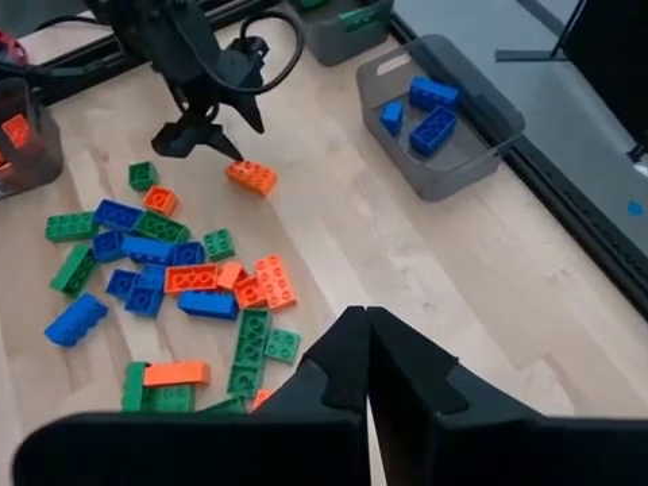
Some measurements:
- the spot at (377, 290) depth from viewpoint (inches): 20.7
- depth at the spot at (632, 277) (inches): 19.1
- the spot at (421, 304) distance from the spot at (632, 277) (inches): 9.3
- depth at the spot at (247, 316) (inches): 20.1
